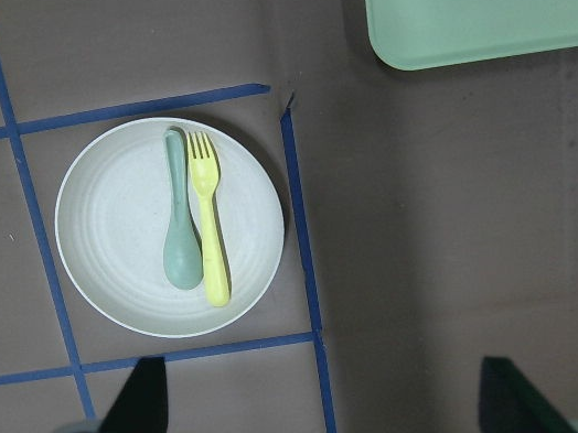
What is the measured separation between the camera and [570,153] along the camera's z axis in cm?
45.9

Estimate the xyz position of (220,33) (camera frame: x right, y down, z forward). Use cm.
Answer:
(-5.8, -15.5, 42.7)

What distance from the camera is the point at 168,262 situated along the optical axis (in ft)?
1.512

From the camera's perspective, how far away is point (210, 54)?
0.431 meters

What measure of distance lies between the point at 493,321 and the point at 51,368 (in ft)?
1.419

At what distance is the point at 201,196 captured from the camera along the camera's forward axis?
0.449m

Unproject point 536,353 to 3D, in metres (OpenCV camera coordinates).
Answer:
(0.240, 0.133, 0.506)

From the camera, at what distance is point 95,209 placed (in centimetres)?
45.7

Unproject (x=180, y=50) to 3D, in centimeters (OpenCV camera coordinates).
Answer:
(-9.3, -14.2, 42.9)

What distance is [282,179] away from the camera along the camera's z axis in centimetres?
46.0

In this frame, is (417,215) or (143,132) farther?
(417,215)

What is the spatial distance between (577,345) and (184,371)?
0.383m

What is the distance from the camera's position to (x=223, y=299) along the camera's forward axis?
0.469 meters

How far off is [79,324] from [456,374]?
37.0 centimetres

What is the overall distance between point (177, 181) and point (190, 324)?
13.9cm

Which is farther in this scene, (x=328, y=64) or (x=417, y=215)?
(x=417, y=215)

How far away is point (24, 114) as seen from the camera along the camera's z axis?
0.439m

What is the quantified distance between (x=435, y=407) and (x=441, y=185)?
0.225 metres

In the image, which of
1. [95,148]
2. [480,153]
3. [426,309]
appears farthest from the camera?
[426,309]

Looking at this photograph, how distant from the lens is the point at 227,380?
50.7 cm

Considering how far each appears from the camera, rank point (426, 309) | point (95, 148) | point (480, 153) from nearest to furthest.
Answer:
point (95, 148)
point (480, 153)
point (426, 309)

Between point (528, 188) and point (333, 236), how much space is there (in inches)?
7.09

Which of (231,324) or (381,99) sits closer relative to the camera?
(381,99)
